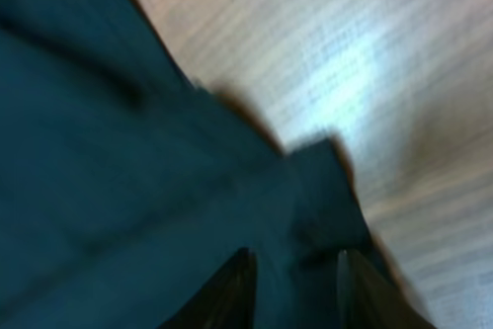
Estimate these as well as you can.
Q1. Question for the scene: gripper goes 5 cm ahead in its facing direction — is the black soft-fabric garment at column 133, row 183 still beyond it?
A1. yes

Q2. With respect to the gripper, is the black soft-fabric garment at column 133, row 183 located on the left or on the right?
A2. left

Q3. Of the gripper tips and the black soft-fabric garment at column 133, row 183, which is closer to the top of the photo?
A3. the black soft-fabric garment at column 133, row 183

